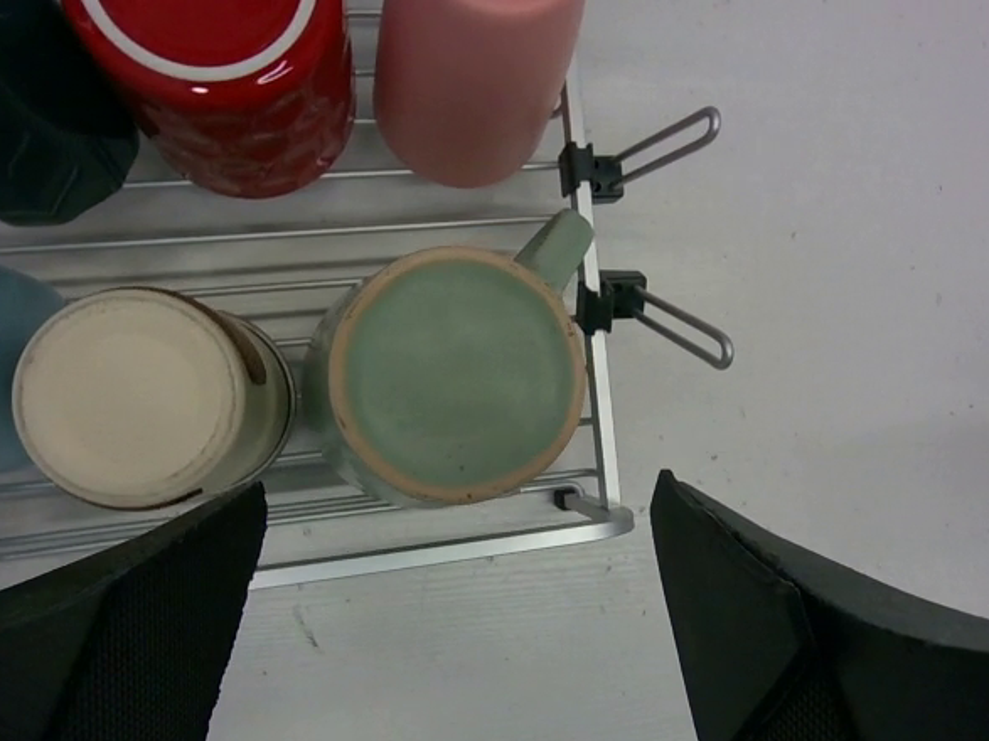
Q: If a tag for the gripper must sit beside it facing away from the red cup, should it go on the gripper's right or left side?
1. left
2. right
A: 2
Q: To carry something from the red cup over to the sage-green mug, which direction in the camera image does the arm travel, right or left?
1. left
2. right
A: 2
